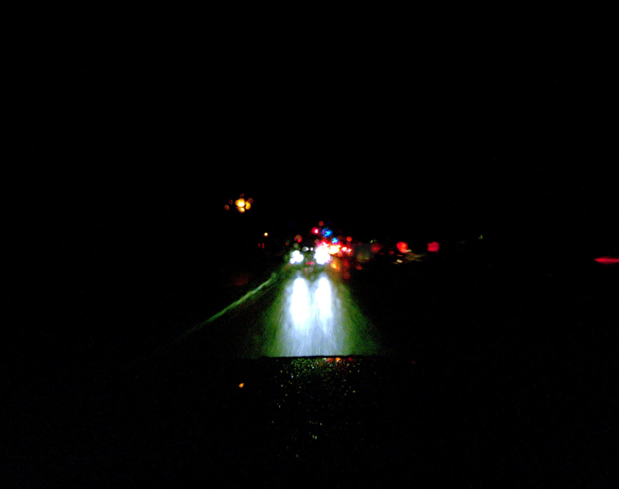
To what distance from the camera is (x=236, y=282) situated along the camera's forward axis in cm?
986

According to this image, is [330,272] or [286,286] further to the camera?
[330,272]

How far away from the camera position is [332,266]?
16.9 m

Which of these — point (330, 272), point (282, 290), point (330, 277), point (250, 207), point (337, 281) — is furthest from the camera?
point (250, 207)

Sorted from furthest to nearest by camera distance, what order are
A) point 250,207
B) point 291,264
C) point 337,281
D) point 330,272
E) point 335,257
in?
point 335,257 > point 250,207 > point 291,264 > point 330,272 > point 337,281

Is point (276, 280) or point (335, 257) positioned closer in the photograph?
point (276, 280)

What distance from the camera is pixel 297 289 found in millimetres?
8520

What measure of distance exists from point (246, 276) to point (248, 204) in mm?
11952

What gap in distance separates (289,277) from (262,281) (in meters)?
2.40

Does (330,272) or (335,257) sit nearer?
(330,272)

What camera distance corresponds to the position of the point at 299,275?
39.8 ft

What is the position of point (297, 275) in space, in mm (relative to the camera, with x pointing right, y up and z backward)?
(-708, -1598, -12017)

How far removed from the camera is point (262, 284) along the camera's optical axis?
8938 millimetres

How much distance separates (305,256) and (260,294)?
607cm

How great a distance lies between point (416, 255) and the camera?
12016 millimetres

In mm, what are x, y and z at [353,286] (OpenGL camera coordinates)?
(1673, -1582, -8606)

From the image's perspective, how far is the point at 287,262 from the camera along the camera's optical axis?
64.1 ft

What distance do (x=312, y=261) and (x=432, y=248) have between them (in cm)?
702

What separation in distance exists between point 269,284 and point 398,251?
312 inches

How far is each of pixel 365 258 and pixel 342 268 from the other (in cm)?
1113

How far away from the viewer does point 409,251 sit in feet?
39.5

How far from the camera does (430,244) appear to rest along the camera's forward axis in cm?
1184

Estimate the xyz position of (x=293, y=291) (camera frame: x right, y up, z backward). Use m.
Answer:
(-0.63, -1.66, -8.14)
